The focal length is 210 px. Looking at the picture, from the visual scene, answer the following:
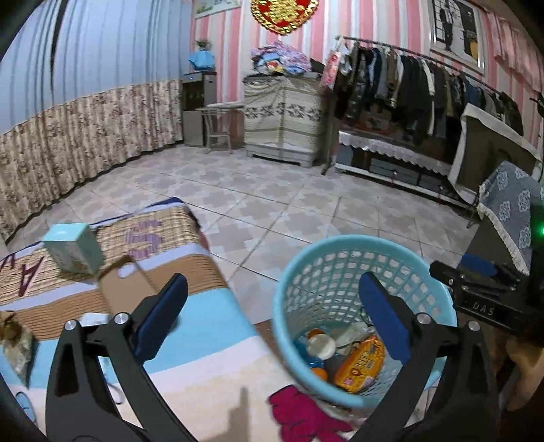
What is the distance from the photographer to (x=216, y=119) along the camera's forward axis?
2384 millimetres

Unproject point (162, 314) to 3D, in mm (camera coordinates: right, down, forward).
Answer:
(-46, 42, 73)

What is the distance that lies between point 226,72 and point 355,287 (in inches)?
112.65

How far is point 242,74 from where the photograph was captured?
219.6 centimetres

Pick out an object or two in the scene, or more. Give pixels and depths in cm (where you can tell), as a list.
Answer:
- crumpled brownish wrapper [14,340]
- teal box [73,248]
- pink cloth [303,415]
- orange snack wrapper [360,364]: 26.8 cm
- striped blanket [204,357]: 17.0 cm
- light blue mesh trash basket [439,295]

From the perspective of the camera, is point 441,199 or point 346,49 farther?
point 441,199

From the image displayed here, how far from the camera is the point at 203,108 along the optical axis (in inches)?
77.95

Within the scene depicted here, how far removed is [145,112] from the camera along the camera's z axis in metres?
2.059

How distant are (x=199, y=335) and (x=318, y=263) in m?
0.190

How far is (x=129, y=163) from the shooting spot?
83.41 inches

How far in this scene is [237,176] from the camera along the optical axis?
175.0 cm

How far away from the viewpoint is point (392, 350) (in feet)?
0.201

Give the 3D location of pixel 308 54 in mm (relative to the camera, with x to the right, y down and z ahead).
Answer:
(402, -1780, 1787)

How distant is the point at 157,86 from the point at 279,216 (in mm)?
2382

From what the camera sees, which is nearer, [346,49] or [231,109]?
[346,49]

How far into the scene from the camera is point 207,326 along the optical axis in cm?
20.1

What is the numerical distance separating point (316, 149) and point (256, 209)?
40.93 inches

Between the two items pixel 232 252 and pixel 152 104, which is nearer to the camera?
pixel 232 252
